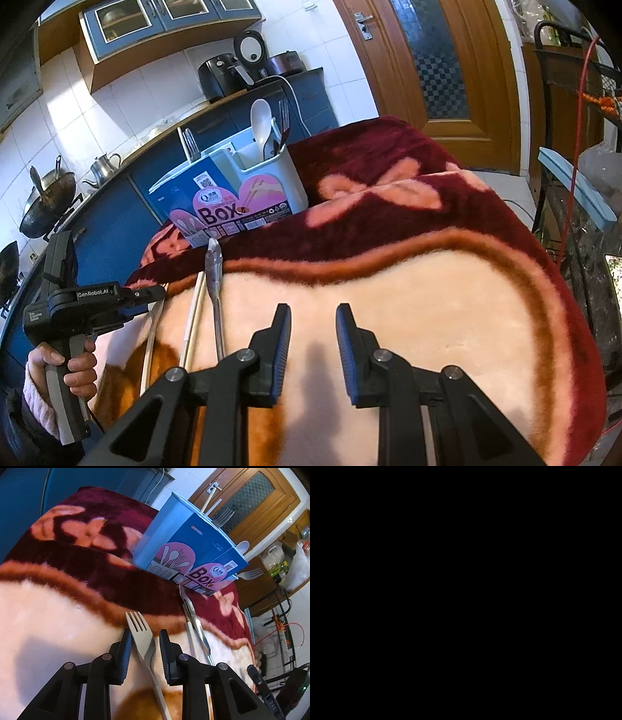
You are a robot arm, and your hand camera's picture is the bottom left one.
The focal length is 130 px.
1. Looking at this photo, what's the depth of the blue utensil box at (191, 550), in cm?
It's roughly 14.6 cm from the lens.
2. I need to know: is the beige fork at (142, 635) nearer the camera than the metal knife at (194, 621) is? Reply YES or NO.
YES.
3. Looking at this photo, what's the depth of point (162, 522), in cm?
About 13.6 cm.
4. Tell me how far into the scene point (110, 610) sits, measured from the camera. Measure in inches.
The depth is 4.8 in.
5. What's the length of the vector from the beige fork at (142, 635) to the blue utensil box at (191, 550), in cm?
Close to 11.3 cm.
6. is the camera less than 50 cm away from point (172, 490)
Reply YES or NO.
NO.
